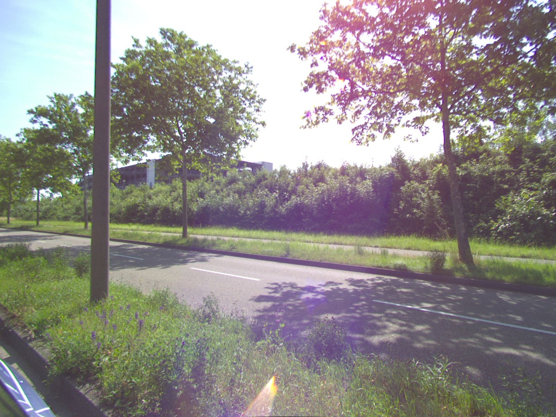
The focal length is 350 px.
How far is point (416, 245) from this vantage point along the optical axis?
644 inches

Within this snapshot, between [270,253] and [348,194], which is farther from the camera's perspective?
[348,194]

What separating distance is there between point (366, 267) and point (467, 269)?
101 inches

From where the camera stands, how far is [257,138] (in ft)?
71.9

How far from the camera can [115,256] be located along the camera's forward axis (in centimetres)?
1374

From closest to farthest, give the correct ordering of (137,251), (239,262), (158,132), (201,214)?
(239,262), (137,251), (158,132), (201,214)

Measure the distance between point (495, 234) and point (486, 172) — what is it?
17.1 feet

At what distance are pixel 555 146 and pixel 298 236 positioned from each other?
16.9m

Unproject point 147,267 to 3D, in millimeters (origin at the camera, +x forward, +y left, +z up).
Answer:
(10893, 4025, -1765)

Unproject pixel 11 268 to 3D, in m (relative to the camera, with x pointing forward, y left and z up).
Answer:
(7.47, 5.59, -1.22)

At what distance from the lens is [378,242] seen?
57.9 feet

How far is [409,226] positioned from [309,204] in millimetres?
8386

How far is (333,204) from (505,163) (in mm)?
12453

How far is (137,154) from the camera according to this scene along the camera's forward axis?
2246cm

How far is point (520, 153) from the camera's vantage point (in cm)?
2361

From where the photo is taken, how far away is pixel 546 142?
72.3 ft

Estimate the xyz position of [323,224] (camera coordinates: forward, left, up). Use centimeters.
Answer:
(2551, -333, -115)

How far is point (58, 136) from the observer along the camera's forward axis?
28.5 meters

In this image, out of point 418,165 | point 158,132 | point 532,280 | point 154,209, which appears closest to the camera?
point 532,280

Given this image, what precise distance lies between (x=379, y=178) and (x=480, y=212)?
7283 millimetres

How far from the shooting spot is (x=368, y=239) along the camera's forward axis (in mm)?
20997

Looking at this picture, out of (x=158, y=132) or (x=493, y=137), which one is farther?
(x=158, y=132)

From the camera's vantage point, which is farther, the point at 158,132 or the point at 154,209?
the point at 154,209
